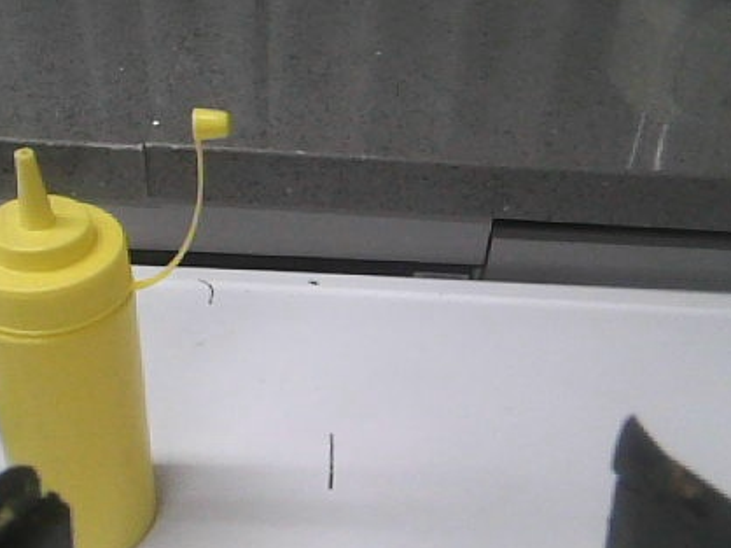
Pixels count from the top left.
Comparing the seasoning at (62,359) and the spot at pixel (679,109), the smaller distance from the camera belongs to the seasoning at (62,359).
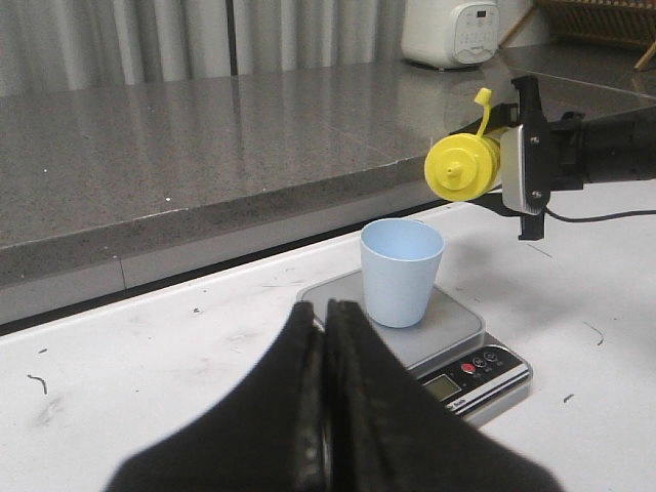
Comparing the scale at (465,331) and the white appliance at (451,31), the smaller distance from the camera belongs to the scale.
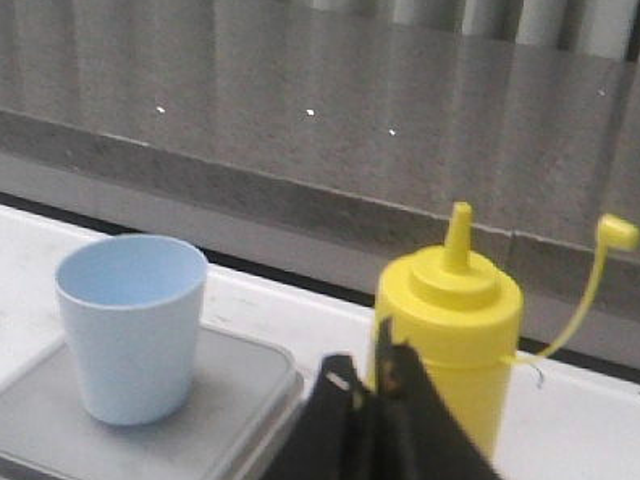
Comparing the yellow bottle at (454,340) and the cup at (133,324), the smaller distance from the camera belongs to the yellow bottle.
